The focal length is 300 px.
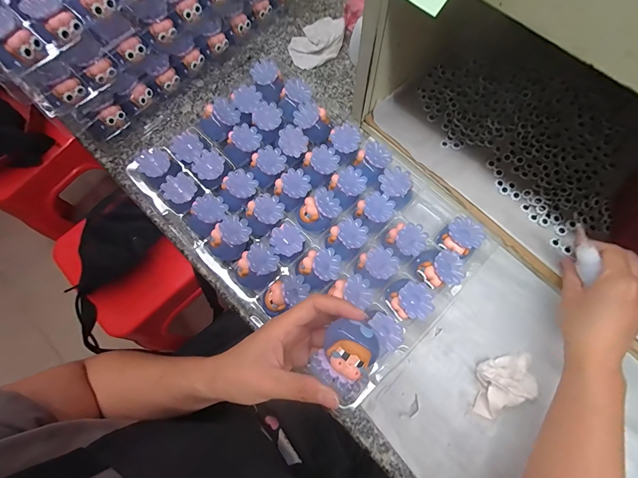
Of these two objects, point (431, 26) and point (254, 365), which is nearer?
point (254, 365)

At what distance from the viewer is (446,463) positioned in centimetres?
30.3

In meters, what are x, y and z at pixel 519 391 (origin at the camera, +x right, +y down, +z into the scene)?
(0.207, 0.157, 0.312)

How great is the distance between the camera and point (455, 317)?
0.34 metres

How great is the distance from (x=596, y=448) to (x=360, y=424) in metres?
0.20

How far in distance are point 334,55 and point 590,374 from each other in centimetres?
51.1

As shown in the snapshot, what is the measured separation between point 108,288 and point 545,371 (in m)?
0.76

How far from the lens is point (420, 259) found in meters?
0.34

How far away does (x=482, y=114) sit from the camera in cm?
41.4

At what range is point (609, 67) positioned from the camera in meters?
0.18

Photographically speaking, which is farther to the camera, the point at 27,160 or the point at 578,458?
the point at 27,160

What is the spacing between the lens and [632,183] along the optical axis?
0.37 m

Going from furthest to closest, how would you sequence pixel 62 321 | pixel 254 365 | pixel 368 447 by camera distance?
pixel 62 321, pixel 368 447, pixel 254 365

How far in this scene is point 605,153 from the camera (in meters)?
0.40

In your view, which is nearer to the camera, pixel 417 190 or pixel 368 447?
pixel 368 447

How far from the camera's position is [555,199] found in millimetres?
372

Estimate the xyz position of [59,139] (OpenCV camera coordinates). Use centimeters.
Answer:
(-70.3, -26.9, 82.1)

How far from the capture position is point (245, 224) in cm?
34.9

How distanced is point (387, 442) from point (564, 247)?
29.8 cm

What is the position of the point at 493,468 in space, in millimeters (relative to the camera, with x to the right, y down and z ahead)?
(176, 232, 306)

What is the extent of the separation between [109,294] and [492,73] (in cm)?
81.2

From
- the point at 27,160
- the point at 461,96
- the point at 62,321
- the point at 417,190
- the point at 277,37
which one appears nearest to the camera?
the point at 417,190

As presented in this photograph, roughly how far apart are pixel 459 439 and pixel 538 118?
16.17 inches
